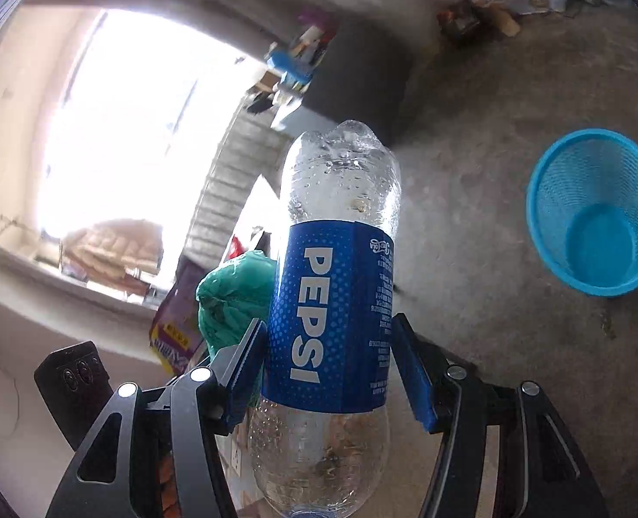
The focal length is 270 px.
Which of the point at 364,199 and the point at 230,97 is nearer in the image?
the point at 364,199

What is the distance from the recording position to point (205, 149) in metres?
2.092

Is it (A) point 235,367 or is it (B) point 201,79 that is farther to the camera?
(B) point 201,79

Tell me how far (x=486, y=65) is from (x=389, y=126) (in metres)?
0.501

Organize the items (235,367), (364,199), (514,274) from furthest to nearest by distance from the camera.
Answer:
1. (514,274)
2. (364,199)
3. (235,367)

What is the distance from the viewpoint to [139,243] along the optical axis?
1.844 meters

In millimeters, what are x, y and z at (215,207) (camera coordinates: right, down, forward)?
(-966, -476, 2336)

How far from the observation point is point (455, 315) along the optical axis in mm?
595

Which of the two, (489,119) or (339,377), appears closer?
(339,377)

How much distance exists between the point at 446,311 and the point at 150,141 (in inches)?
98.25

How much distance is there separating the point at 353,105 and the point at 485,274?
0.785 metres

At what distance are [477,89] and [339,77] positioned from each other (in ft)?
1.717

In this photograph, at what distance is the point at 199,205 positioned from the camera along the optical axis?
2.270 m

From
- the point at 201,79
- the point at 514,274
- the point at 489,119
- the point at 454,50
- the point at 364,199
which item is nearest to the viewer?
the point at 364,199

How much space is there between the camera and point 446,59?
2.625ft

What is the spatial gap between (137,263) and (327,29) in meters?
2.024

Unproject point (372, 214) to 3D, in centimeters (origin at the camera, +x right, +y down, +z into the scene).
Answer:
(2.4, -2.0, 11.8)

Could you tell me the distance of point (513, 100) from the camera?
526mm

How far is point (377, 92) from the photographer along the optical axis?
3.114 ft

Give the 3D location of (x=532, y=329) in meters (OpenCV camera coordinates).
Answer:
(0.440, 0.147, 0.409)

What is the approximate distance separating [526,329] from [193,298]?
61.5 centimetres

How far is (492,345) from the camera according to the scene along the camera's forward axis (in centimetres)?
48.1

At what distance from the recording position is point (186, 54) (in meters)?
1.563
